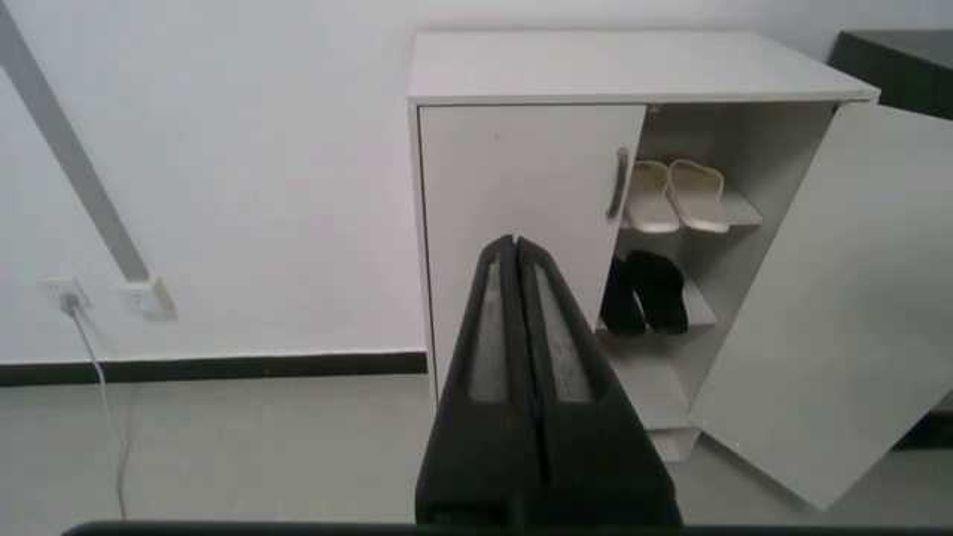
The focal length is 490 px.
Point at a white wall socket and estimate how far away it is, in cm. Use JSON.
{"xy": [146, 300], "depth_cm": 97.0}
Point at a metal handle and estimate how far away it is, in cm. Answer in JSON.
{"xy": [623, 151], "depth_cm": 54.7}
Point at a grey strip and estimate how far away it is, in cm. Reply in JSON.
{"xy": [91, 188], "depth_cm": 82.4}
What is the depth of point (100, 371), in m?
1.07
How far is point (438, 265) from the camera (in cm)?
62.5
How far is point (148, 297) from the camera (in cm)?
96.4
